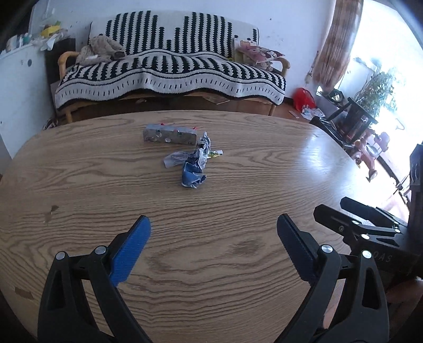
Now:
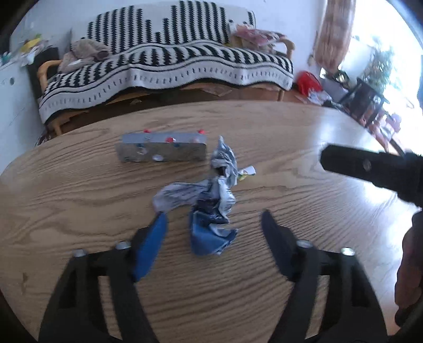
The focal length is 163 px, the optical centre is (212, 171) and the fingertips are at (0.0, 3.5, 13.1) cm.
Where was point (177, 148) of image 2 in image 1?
[179, 136]
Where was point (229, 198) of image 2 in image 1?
[204, 158]
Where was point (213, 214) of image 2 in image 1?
[195, 164]
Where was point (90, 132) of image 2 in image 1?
[117, 120]
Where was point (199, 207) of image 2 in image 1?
[188, 161]
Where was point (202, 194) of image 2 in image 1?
[190, 155]
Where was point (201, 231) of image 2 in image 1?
[188, 171]
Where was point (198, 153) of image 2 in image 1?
[191, 140]
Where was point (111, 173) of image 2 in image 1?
[137, 146]
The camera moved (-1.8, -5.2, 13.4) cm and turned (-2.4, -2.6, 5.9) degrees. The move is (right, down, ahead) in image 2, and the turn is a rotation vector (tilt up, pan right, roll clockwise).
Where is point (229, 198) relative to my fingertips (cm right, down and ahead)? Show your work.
Match in image 1: (204, 158)
Lens distortion: small
Corrected for the turn = (204, 158) rotated by (2.4, 2.6, -5.9) degrees = (210, 152)
Disparity in y = 152 - 198 = -46 px
Pixels from centre = 152 - 171 = -19 px
Depth = (focal length × move down - pixels from centre × move ahead) / disparity = (163 × (-5.2) - (-19) × 13.4) / (-46) = (-847.6 - (-254.6)) / (-46) = -593 / (-46) = 12.9 cm
Right of the camera = (x - centre x) × depth / focal length = (229 - 212) × 12.9 / 163 = 1.3 cm
Down from the camera = (y - centre y) × depth / focal length = (198 - 171) × 12.9 / 163 = 2.1 cm
Offset = (right, down, depth) - fingertips = (1.3, 2.1, 12.9) - (0.0, 3.5, 13.1) = (1.3, -1.4, -0.2) cm
Would the fingertips close on that exact spot? maybe
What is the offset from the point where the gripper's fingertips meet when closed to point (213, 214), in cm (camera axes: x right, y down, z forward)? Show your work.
Match in image 1: (195, 164)
Lens distortion: small
Corrected for the turn = (195, 164) rotated by (2.4, 2.6, -5.9) degrees = (201, 159)
Disparity in y = 159 - 214 = -55 px
Pixels from centre = 159 - 171 = -12 px
Depth = (focal length × move down - pixels from centre × move ahead) / disparity = (163 × (-5.2) - (-12) × 13.4) / (-55) = (-847.6 - (-160.8)) / (-55) = -686.8 / (-55) = 12.5 cm
Right of the camera = (x - centre x) × depth / focal length = (213 - 212) × 12.5 / 163 = 0.1 cm
Down from the camera = (y - centre y) × depth / focal length = (214 - 171) × 12.5 / 163 = 3.3 cm
Offset = (right, down, depth) - fingertips = (0.1, 3.3, 12.5) - (0.0, 3.5, 13.1) = (0.1, -0.2, -0.6) cm
Would the fingertips close on that exact spot? yes
